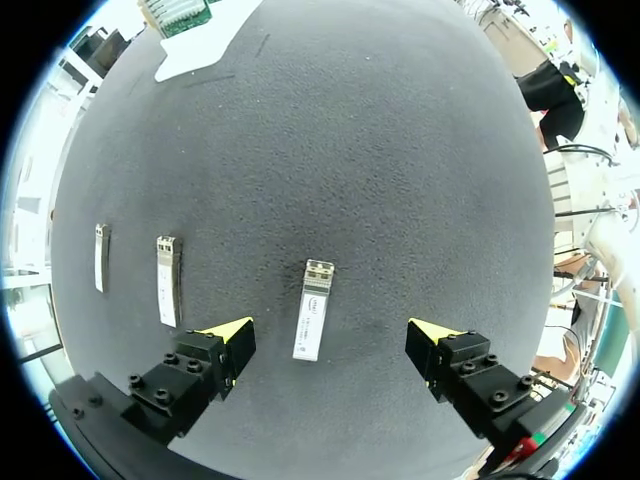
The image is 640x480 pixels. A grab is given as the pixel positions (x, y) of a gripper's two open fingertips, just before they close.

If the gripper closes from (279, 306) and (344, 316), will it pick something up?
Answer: Yes

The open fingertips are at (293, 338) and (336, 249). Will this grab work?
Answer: No

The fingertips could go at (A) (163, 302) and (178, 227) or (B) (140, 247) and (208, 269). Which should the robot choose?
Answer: B

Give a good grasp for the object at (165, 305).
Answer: [[144, 264], [200, 268]]

